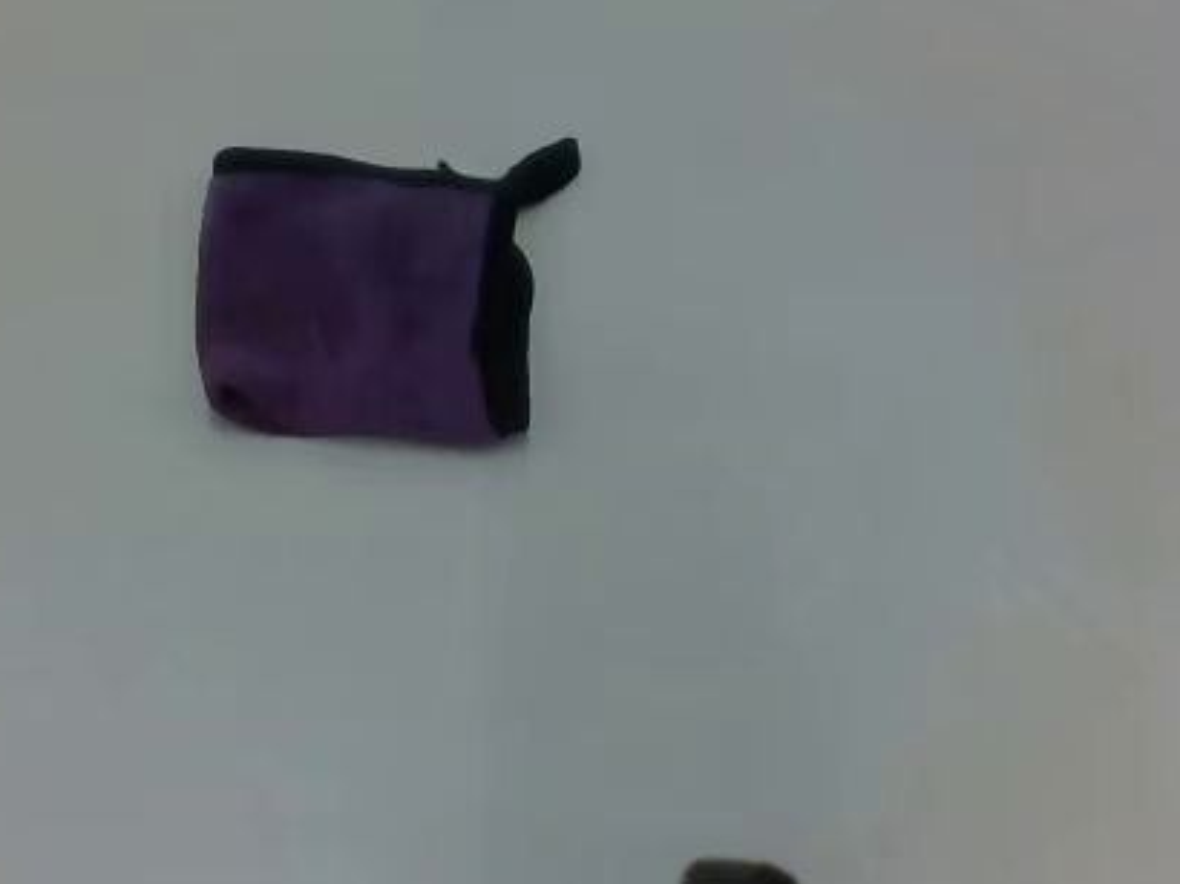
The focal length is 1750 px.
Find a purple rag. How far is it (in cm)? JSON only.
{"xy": [366, 295], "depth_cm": 59.6}
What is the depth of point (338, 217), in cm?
60.7
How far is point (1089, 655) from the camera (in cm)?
54.4
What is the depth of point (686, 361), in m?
0.598
